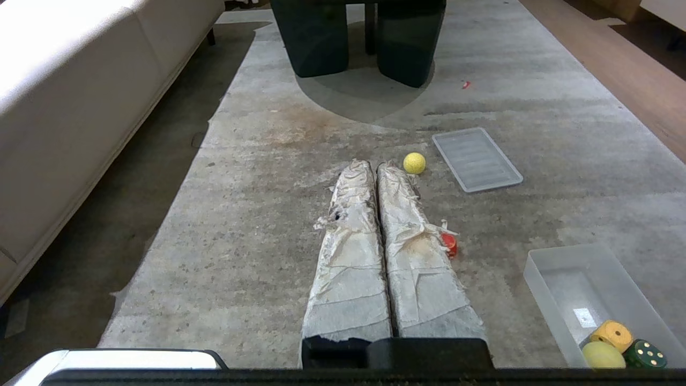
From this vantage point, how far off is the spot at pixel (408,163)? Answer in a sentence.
The distance from the camera to the spot at pixel (408,163) is 1.006m.
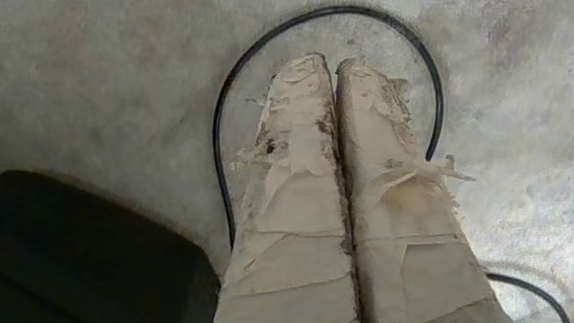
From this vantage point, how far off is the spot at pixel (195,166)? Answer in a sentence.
The distance from the camera to the spot at pixel (195,166) is 0.485m.
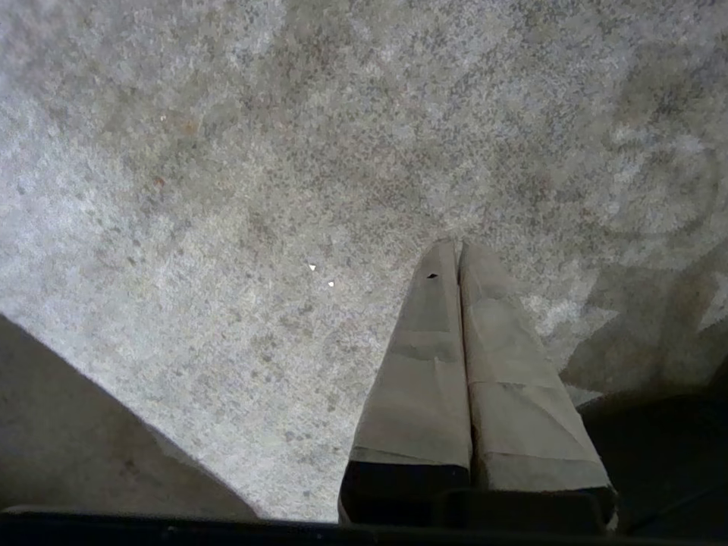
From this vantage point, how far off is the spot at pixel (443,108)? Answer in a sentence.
The distance from the camera to the spot at pixel (443,108) is 0.397m.
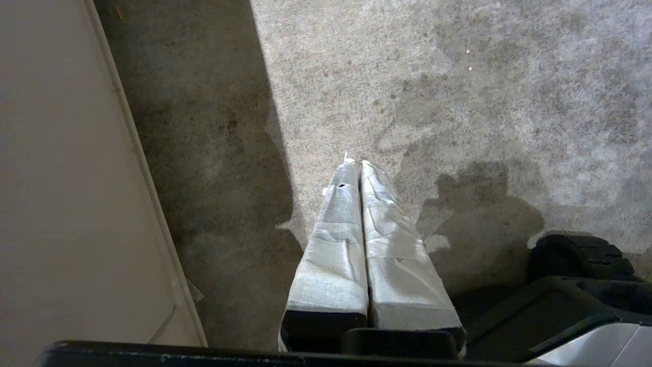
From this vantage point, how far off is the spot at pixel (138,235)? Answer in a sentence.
The distance from the camera to the spot at pixel (138,235) is 0.320m.
